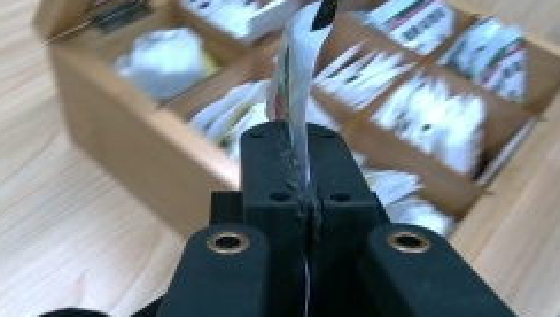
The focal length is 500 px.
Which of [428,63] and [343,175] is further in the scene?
[428,63]

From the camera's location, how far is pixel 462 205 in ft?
0.763

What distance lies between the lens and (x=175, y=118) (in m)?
0.231

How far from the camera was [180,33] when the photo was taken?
0.947 feet

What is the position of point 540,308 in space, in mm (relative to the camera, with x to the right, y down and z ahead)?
(142, 82, 275)

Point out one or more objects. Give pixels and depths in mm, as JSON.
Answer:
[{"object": "box", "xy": [113, 120], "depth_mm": 253}]

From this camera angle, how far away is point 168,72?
27.3 centimetres

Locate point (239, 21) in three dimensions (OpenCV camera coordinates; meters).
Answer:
(-0.026, -0.085, 0.314)

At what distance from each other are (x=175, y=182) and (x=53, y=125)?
0.125 meters

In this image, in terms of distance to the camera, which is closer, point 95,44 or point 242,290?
point 242,290

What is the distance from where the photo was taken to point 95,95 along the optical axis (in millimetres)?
252

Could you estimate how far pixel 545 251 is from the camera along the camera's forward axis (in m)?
0.303

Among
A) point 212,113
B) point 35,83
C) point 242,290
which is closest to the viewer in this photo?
point 242,290

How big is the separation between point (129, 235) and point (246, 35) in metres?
0.134

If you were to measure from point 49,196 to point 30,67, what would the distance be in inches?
4.80

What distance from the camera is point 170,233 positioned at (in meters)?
0.274

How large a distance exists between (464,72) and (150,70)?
17.6 centimetres

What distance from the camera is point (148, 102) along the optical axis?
23.6 centimetres
